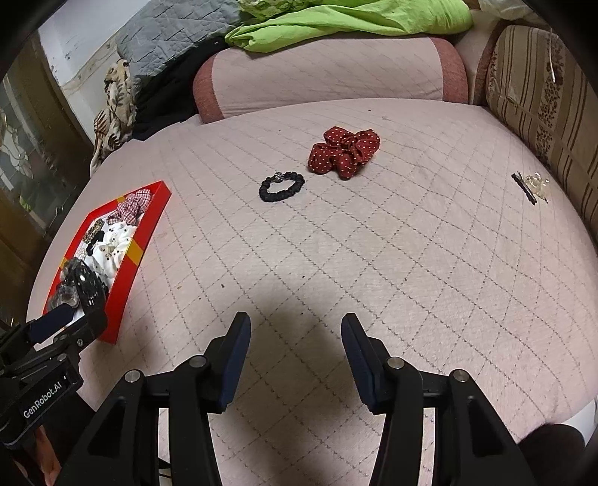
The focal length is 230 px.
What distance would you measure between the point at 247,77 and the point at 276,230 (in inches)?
19.92

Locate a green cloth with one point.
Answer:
[351, 22]

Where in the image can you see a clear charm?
(530,185)

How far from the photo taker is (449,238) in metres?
0.195

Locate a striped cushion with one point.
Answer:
(541, 108)

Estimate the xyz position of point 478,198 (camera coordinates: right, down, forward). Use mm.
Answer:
(229, -73, 212)

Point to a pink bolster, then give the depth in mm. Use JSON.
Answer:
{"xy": [329, 75], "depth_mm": 437}

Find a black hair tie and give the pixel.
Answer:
(280,186)

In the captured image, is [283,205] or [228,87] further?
[228,87]

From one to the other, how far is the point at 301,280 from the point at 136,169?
56.1cm

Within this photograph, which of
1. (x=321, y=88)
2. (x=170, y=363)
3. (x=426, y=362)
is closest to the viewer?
(x=426, y=362)

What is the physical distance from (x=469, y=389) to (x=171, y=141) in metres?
0.731

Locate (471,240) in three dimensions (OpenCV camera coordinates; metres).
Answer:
(0.182, -0.017, 0.186)

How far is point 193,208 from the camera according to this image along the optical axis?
1.001 ft

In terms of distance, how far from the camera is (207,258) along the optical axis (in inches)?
9.60

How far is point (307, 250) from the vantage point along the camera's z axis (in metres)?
0.225

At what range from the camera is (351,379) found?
0.488 feet

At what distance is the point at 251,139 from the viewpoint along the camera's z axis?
39.1 centimetres

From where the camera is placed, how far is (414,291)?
0.176 m

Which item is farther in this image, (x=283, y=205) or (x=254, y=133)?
(x=254, y=133)

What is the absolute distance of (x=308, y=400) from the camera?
146 millimetres

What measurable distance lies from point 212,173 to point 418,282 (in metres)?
0.341

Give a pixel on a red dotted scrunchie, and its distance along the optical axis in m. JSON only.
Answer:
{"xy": [344, 154], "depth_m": 0.264}
